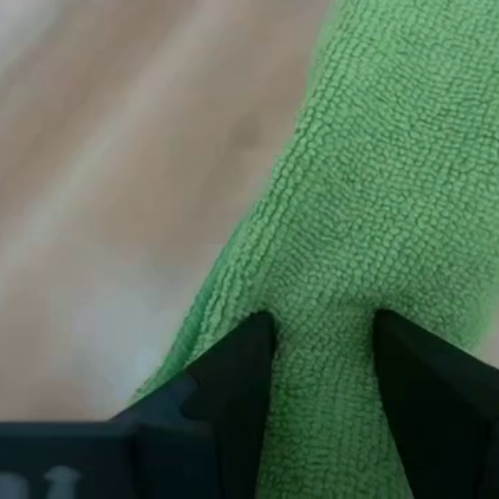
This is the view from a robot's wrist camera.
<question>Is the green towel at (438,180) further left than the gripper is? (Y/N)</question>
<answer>N</answer>
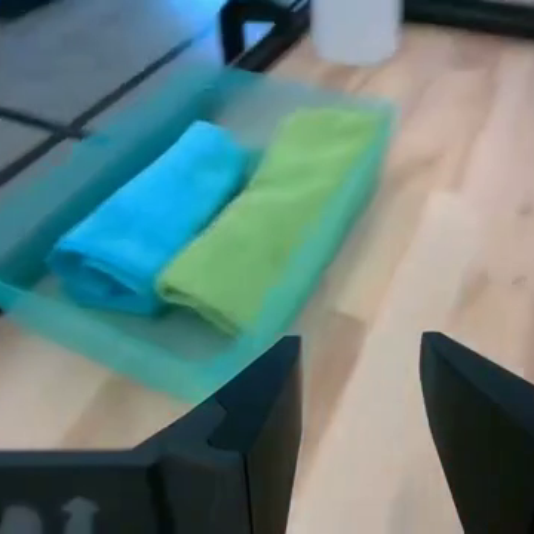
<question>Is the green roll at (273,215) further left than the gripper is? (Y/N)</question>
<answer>Y</answer>
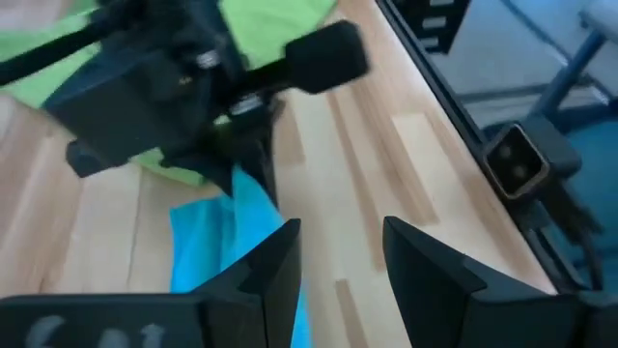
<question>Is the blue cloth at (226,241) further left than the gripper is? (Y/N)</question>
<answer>Y</answer>
